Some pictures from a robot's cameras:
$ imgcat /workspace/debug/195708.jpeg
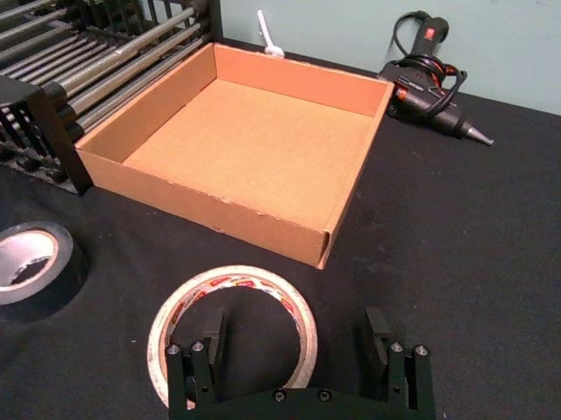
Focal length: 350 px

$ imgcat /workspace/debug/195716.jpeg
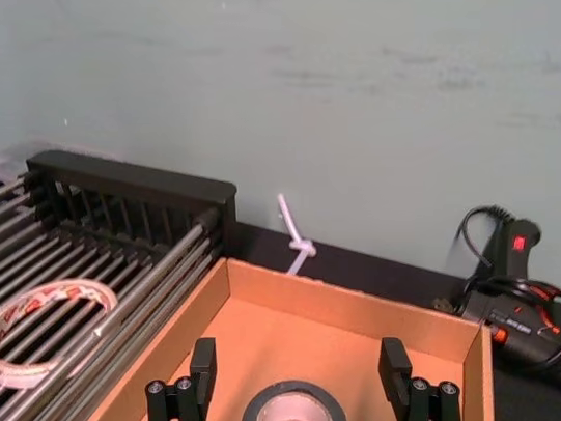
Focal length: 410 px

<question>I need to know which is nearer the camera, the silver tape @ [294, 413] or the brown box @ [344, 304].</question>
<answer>silver tape</answer>
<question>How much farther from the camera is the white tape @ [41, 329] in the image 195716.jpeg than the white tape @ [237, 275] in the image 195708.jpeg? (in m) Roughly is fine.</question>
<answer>0.08</answer>
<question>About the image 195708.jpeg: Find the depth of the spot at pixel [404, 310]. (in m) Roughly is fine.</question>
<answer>0.21</answer>
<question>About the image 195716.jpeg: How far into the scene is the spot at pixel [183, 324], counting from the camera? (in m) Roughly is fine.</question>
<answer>0.28</answer>
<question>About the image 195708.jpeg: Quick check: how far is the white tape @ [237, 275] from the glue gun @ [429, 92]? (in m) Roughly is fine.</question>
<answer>0.25</answer>
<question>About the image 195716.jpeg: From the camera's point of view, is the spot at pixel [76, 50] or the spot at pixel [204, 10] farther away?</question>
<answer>spot at pixel [76, 50]</answer>
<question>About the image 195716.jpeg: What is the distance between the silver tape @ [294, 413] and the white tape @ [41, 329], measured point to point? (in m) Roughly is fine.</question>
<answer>0.20</answer>
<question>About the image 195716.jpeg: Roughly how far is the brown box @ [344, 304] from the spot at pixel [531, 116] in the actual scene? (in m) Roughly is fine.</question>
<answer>0.19</answer>
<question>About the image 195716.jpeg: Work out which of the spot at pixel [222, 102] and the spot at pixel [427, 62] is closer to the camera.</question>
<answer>spot at pixel [427, 62]</answer>
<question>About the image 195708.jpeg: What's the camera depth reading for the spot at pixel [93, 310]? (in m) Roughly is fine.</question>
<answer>0.21</answer>
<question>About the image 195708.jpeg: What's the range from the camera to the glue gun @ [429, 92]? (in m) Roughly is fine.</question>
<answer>0.32</answer>
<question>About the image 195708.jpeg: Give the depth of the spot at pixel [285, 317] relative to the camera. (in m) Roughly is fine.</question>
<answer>0.21</answer>
